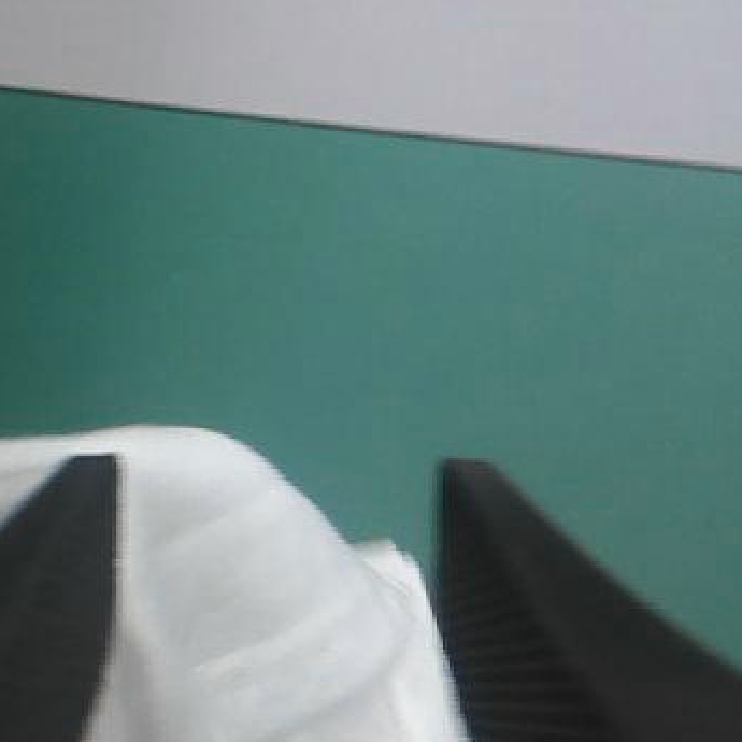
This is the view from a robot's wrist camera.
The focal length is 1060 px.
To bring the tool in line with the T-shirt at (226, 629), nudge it left.
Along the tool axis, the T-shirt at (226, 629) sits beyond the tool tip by 15cm.
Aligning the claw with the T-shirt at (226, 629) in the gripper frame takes 1cm left and 14cm down.
